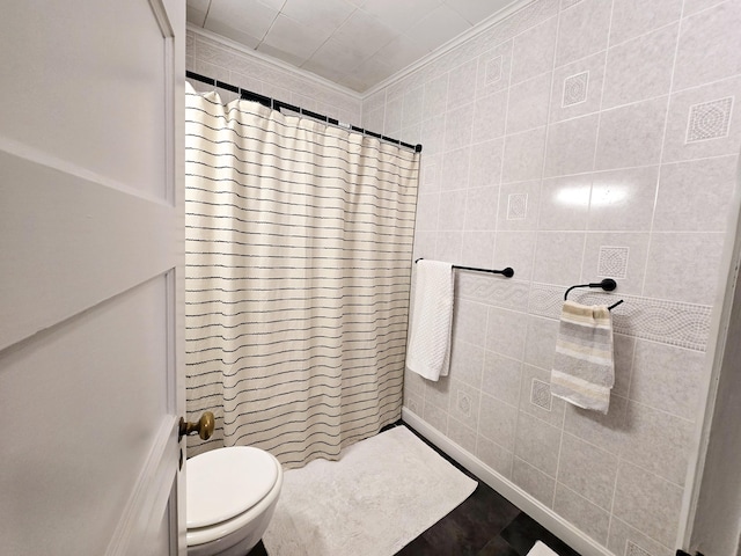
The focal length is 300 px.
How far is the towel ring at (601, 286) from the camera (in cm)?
112.6
